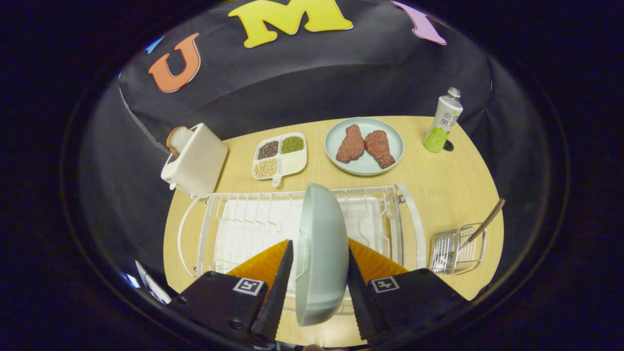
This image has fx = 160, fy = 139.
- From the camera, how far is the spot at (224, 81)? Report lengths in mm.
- Roughly 369mm.
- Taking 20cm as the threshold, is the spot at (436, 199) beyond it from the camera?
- Yes.
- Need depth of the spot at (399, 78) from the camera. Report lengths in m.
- Roughly 0.383m.
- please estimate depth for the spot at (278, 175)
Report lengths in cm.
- Roughly 38.0cm.
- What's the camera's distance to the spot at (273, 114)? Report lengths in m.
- Roughly 0.545m.
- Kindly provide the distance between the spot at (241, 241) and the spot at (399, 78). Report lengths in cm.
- Roughly 75.1cm.
